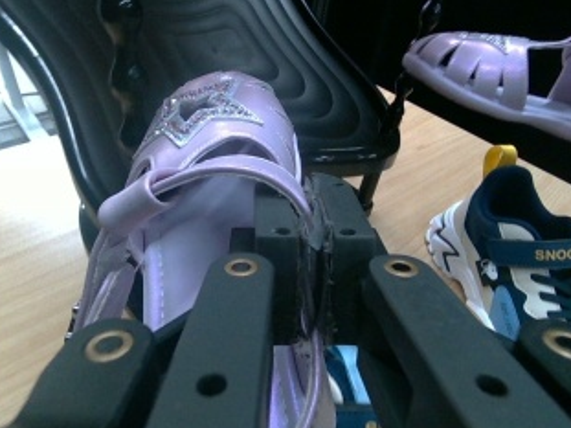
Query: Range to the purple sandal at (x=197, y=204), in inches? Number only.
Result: 4.7
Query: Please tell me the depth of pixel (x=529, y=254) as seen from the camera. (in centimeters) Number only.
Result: 30.0
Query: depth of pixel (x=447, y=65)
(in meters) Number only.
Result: 0.270
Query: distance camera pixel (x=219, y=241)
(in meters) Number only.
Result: 0.122
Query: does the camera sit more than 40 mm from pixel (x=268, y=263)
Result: Yep
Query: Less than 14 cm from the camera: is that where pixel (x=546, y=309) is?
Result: Nope
